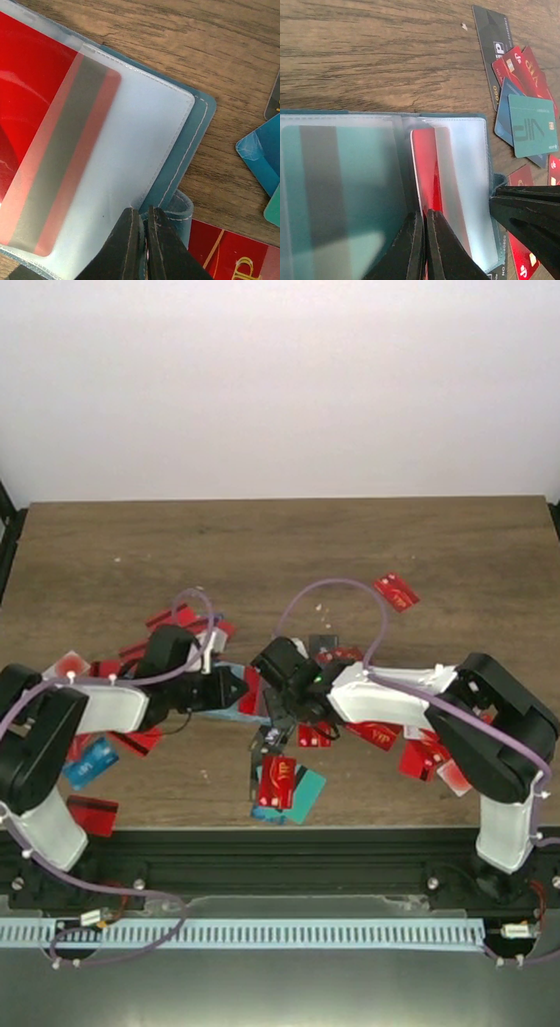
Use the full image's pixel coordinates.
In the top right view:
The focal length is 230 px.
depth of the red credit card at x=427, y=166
3.9 in
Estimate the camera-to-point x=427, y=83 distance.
5.4 in
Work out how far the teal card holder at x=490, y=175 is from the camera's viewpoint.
5.9 in
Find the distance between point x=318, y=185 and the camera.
3.0 in
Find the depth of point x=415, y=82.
5.2 in
